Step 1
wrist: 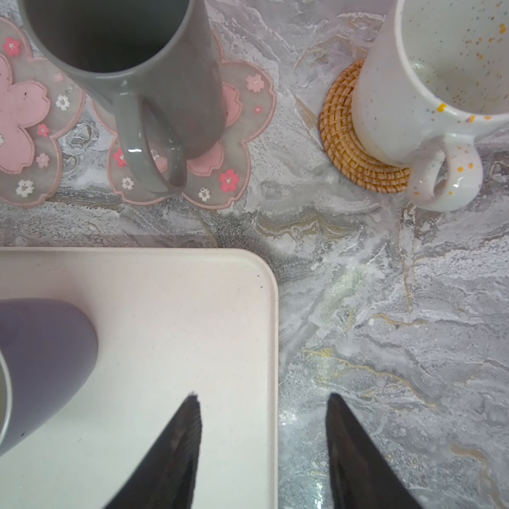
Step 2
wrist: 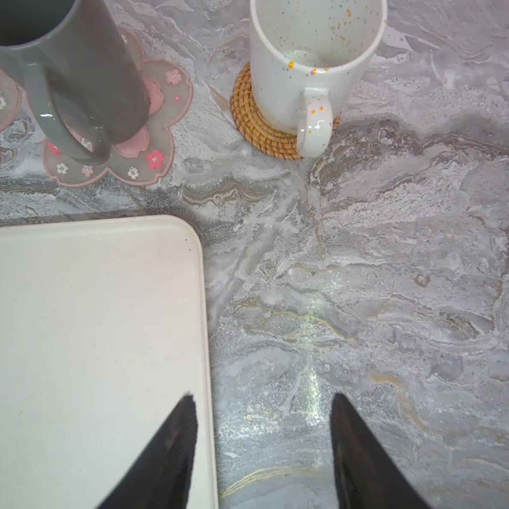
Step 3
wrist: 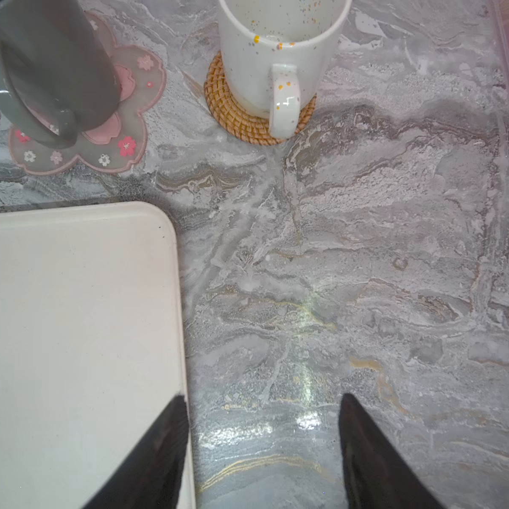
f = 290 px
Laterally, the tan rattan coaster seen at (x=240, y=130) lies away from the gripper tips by 16 millimeters to the left.
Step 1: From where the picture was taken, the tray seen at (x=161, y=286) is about 235 millimeters away.
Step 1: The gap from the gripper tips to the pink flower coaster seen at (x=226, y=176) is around 181 millimeters.
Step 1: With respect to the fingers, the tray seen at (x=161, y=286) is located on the left.
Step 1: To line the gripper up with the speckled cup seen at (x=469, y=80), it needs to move 152 millimeters to the right.
